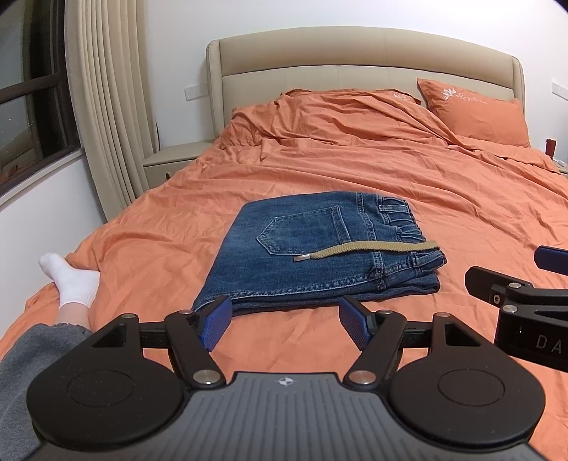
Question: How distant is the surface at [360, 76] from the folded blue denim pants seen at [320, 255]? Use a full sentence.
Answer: From the folded blue denim pants seen at [320, 255] to the surface at [360, 76] it is 50.0 in.

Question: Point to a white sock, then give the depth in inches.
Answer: [69, 280], 15.0 in

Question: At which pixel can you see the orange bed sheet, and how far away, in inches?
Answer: [408, 184], 23.6 in

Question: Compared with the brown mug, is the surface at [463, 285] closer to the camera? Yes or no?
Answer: This photo doesn't show any brown mug.

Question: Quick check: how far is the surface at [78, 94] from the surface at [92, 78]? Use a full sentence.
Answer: The distance of the surface at [78, 94] from the surface at [92, 78] is about 4.2 in.

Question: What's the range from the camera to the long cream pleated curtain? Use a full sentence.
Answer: In this image, the depth of the long cream pleated curtain is roughly 40.8 in.

